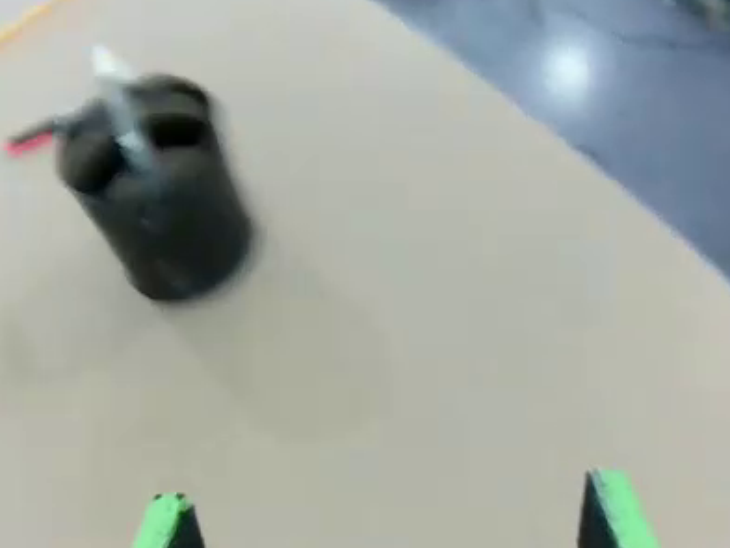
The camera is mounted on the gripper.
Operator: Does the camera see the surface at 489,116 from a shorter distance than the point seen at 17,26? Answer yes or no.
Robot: yes
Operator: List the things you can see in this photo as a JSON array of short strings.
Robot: ["black cylindrical holder", "whitish slender item in the holder", "dark item with a red end", "beige tabletop", "green and black gripper fingertips", "bluish-grey floor", "thin yellow-orange strip"]
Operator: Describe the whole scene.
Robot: A black cylindrical holder with openings in its top stands on a pale beige table, with a whitish slender item and a dark item with a red end at its top. Two green and black gripper fingertips show at the bottom edge, and a shiny bluish-grey floor is visible past the table's edge. The picture is blurry, and most of the tabletop is bare.
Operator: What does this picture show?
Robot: It shows a blurry view from a gripper of a black cylindrical holder with slender items in it, standing on a beige table.
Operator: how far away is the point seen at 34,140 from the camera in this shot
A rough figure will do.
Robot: 0.45 m
